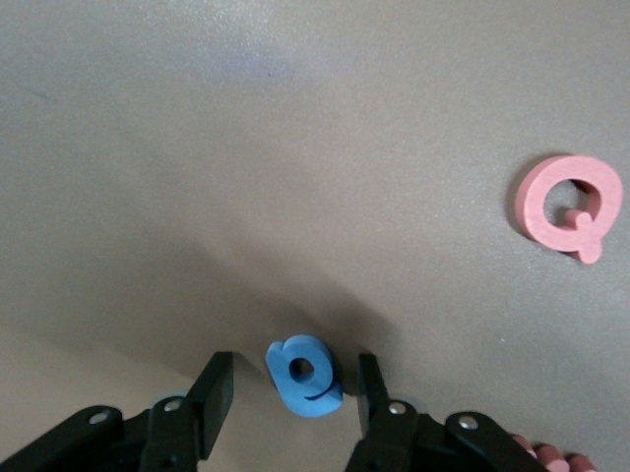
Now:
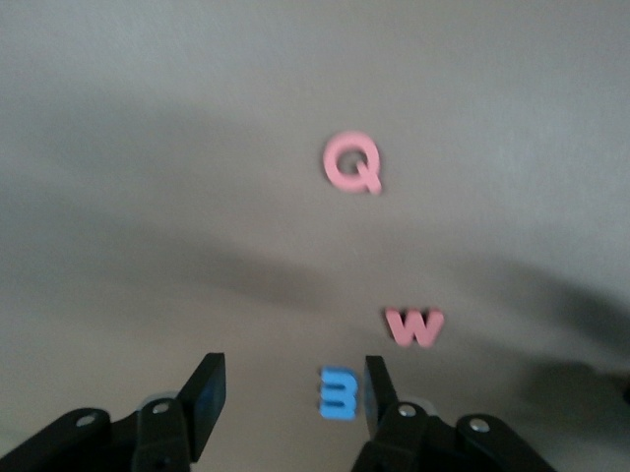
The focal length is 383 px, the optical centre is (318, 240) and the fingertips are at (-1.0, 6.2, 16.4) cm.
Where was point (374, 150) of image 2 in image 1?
[615, 190]
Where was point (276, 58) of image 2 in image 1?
out of view
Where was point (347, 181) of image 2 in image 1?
[551, 232]
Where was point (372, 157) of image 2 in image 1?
[608, 201]
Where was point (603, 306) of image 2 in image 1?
out of view
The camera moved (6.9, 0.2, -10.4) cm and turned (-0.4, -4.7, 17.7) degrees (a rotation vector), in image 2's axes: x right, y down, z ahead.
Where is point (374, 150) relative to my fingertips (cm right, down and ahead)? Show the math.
Same point in image 1: (615, 190)
Lens distortion: small
Corrected for the turn = (615, 190) rotated by (0.4, 4.7, -17.7) degrees = (636, 85)
Parallax in x = 636 - 374 = 262 px
Pixels from centre = 636 - 318 = 318 px
Depth = (focal length * move right - pixels from centre * move ahead) / parallax = (383 * 6.9 - 318 * (-10.4)) / 262 = (2642.7 - (-3307.2)) / 262 = 5949.9 / 262 = 22.7 cm
Right of the camera = (x - centre x) * depth / focal length = (374 - 318) * 22.7 / 383 = 3.3 cm
Down from the camera = (y - centre y) * depth / focal length = (150 - 240) * 22.7 / 383 = -5.3 cm
From the fingertips = (right, down, depth) - fingertips = (3.3, -5.3, 22.7) - (-1.0, 6.2, 16.4) = (4.3, -11.5, 6.3) cm
Would the fingertips close on that exact spot? no
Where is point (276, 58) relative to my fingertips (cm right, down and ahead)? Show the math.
Same point in image 1: out of view, so can't triangulate
Depth ~ 21.5 cm
Right of the camera = (x - centre x) * depth / focal length = (276 - 318) * 21.5 / 383 = -2.4 cm
Down from the camera = (y - centre y) * depth / focal length = (58 - 240) * 21.5 / 383 = -10.2 cm
From the fingertips = (right, down, depth) - fingertips = (-2.4, -10.2, 21.5) - (-1.0, 6.2, 16.4) = (-1.4, -16.4, 5.1) cm
Would the fingertips close on that exact spot? no
